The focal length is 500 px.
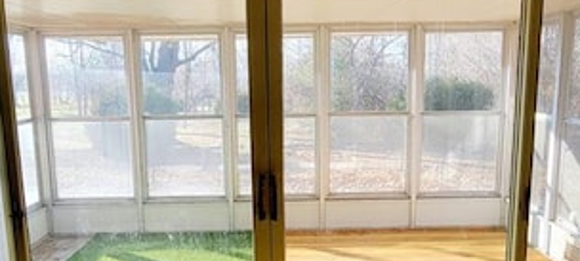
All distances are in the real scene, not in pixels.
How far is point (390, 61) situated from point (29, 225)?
3412mm

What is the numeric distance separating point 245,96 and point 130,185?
0.87 meters

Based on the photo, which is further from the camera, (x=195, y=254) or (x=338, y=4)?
(x=338, y=4)

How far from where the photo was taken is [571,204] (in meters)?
3.42

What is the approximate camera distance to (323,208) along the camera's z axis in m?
4.81

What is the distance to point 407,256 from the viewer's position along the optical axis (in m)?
4.15

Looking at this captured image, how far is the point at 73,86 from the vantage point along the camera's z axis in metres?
2.64

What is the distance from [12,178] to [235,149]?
1.07 metres

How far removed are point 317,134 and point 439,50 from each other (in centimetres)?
139

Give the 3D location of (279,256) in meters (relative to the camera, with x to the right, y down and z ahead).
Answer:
(-0.05, 0.62, 2.43)

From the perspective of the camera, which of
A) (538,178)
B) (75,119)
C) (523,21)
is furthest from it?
(538,178)

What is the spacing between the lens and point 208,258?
266 centimetres

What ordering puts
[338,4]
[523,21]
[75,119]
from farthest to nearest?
[338,4]
[75,119]
[523,21]

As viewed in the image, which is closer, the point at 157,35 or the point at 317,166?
the point at 157,35

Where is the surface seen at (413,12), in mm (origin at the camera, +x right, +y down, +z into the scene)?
(1087, -1040, 4492)

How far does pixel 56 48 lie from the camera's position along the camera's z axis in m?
2.57

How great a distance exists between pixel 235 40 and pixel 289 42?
1.17 meters

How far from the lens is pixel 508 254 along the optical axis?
243cm

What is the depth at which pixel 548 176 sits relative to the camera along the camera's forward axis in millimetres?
3542

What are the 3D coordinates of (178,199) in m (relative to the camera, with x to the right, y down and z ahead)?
(-0.61, 0.38, 2.70)

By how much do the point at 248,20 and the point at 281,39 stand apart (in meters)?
0.17

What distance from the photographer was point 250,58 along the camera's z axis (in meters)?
2.30

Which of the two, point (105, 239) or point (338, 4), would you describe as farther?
point (338, 4)
